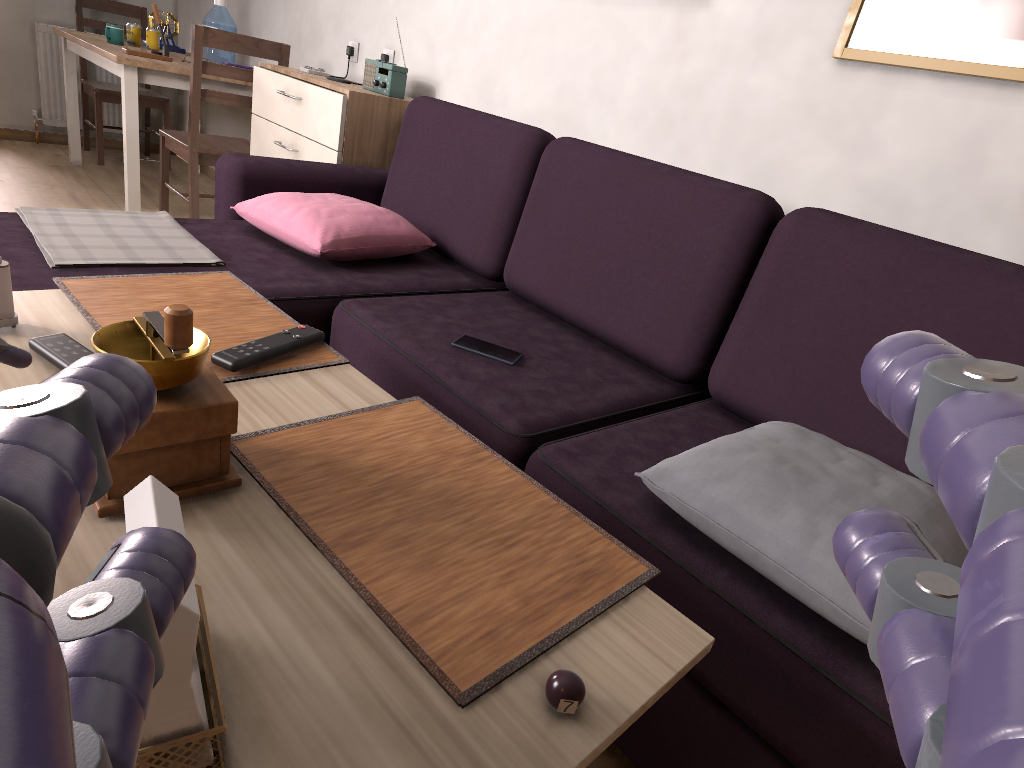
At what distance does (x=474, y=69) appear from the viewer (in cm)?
238.6

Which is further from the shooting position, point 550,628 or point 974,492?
point 550,628

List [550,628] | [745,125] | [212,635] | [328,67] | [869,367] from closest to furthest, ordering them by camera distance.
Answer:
[869,367], [212,635], [550,628], [745,125], [328,67]

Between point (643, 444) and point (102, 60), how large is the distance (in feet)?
11.396

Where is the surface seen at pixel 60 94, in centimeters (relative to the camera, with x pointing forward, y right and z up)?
(424.4, -293.6, 188.2)

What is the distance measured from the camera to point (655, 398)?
4.692 feet

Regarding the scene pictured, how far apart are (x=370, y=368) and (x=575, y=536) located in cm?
86.4

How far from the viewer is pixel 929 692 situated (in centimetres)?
10.7

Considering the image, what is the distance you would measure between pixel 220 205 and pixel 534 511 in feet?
5.805

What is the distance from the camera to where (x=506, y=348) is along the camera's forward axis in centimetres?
146.8

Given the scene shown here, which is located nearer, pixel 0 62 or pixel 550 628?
pixel 550 628

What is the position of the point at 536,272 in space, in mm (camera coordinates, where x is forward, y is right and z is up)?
(1770, 66, 302)

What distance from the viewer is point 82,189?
357.1cm

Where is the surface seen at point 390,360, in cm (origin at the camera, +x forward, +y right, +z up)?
(139.9, -26.0, 5.0)

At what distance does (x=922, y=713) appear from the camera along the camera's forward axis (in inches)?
4.13

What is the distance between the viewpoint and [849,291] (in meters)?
1.221

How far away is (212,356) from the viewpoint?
891 millimetres

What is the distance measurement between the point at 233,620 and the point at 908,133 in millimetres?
1569

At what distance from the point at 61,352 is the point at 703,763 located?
1034 mm

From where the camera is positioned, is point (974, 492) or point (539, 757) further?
point (539, 757)

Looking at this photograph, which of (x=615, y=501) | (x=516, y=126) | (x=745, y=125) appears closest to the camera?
(x=615, y=501)

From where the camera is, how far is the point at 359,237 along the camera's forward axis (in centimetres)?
177.5

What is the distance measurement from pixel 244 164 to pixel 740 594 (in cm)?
185.8
